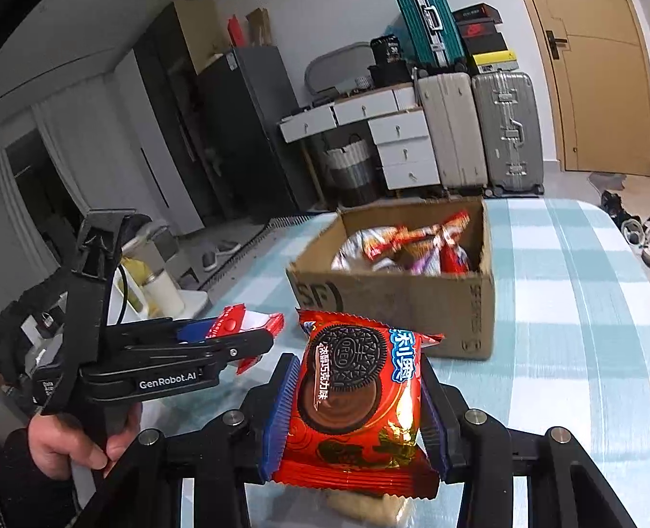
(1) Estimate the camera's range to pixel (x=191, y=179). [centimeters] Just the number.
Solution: 268.5
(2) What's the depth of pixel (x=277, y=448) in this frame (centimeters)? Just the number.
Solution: 7.1
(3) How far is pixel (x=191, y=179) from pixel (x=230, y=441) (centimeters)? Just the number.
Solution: 307.5
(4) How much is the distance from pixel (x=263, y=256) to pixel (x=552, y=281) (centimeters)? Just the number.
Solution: 55.3
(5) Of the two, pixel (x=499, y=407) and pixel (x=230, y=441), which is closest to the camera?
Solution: pixel (x=230, y=441)
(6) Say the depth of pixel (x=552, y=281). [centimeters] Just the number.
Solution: 28.2
